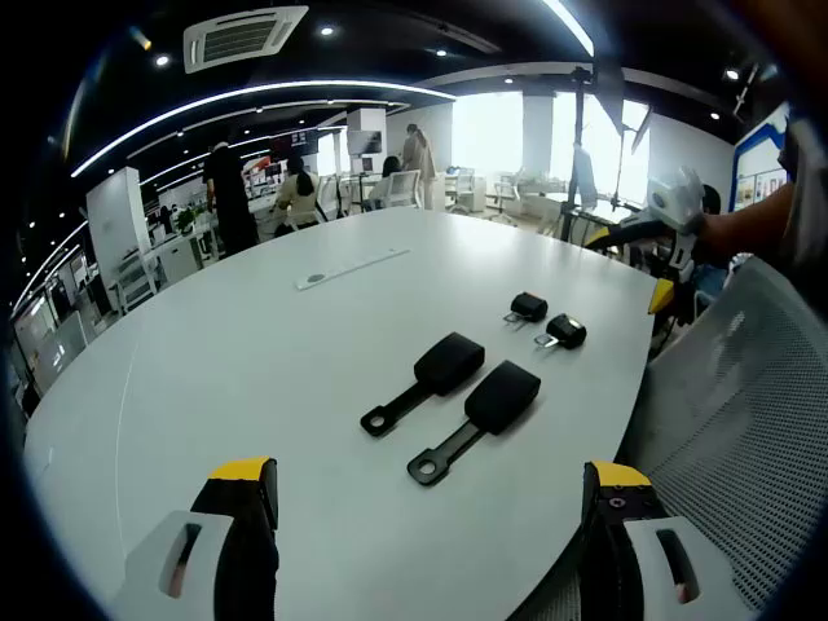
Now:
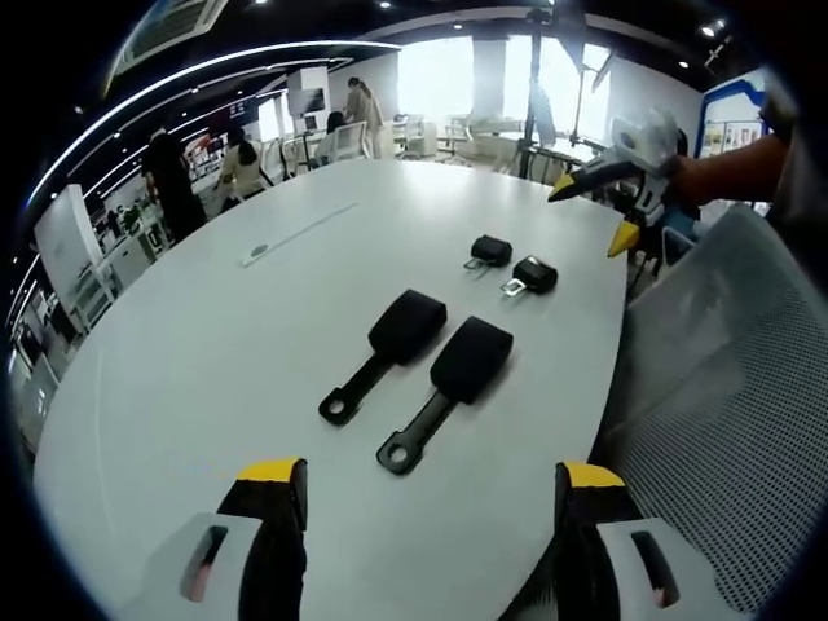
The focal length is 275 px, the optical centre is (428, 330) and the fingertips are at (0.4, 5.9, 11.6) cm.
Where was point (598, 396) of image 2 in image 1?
[614, 434]
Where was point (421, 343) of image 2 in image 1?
[459, 378]
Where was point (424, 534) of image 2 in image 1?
[442, 541]
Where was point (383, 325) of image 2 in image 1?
[427, 359]
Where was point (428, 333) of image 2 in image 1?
[467, 370]
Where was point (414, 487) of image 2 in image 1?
[440, 498]
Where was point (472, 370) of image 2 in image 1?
[502, 406]
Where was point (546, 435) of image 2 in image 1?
[564, 466]
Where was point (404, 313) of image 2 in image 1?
[447, 351]
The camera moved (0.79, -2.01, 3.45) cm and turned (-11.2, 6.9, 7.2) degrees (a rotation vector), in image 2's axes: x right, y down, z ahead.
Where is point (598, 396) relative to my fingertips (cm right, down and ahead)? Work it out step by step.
Same point in image 1: (614, 434)
Lens distortion: too large to triangulate
Depth: about 22.2 cm
Right of the camera: about 16.4 cm
Down from the camera: about 6.4 cm
From the fingertips = (right, down, depth) - fingertips = (16.4, 6.4, 22.2) - (0.4, 5.9, 11.6) = (16.0, 0.5, 10.6) cm
Is that point where the fingertips would close? no
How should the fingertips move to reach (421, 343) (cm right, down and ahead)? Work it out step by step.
Same point in image 1: (459, 378)
Lens distortion: small
With the camera's turn undone = (459, 378) rotated by (11.2, -6.9, -7.2) degrees = (428, 322)
Shift in y = 322 - 343 = -21 px
Pixels from centre = 322 - 330 = -8 px
Depth = (focal length * move down - pixels from centre * move ahead) / shift = (275 * (-2.01) - (-8) * 3.45) / (-21) = (-552.75 - (-27.6)) / (-21) = -525.15 / (-21) = 25.0 cm
Right of the camera = (x - centre x) * depth / focal length = (421 - 428) * 25.0 / 275 = -0.6 cm
Down from the camera = (y - centre y) * depth / focal length = (343 - 330) * 25.0 / 275 = 1.2 cm
From the fingertips = (right, down, depth) - fingertips = (-0.6, 1.2, 25.0) - (0.4, 5.9, 11.6) = (-1.0, -4.7, 13.4) cm
Is that point where the fingertips would close? no
